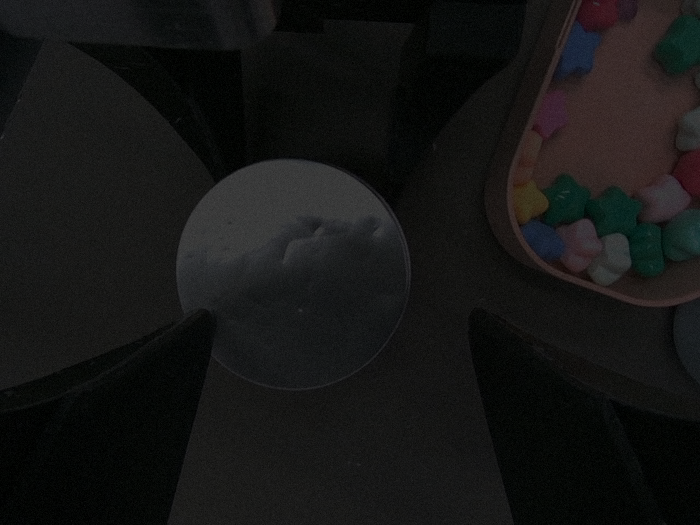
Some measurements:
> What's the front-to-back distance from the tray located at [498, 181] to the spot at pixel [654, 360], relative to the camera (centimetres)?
3.2 centimetres
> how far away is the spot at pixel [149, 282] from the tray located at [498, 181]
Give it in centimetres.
17.7 centimetres
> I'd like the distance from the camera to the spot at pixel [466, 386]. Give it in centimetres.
21.9 centimetres
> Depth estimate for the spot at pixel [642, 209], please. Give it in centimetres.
19.5 centimetres
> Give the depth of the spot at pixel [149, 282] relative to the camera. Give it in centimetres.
22.1 centimetres
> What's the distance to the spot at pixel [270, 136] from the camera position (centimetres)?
21.3 centimetres
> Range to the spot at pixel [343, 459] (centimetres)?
22.5 centimetres
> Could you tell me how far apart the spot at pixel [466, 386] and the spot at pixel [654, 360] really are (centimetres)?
9.6 centimetres
